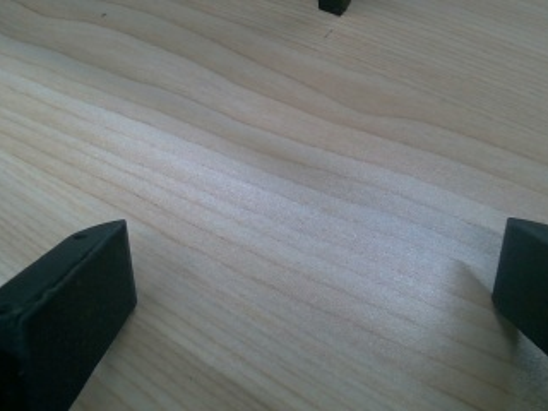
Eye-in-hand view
Input: Distance of the spot at pixel (83, 259) from the lens (cm)? Return JSON.
Output: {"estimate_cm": 6.6}
Input: Looking at this photo, is the spot at pixel (384, 273) or the spot at pixel (329, 103) farther from where the picture was taken? Return JSON.
Output: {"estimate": "spot at pixel (329, 103)"}
Input: Where along the depth axis is the spot at pixel (468, 93), counting from the camera (cm)? Return JSON.
Output: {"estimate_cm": 13.8}
Input: How far into the scene is the spot at pixel (129, 72), counting from the camera (cm)? Return JSON.
Output: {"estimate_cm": 14.3}
Input: Length of the straight line joining the spot at pixel (83, 259) and the spot at pixel (129, 72) (cm)? Return JSON.
Output: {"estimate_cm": 10.0}
Input: How far away does the spot at pixel (394, 276) sit from the point where this was shot (cm)? Return JSON.
Output: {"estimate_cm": 10.6}
Input: Is the spot at pixel (137, 168) more than 28 centimetres from where the picture was taken? Return JSON.
Output: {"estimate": false}
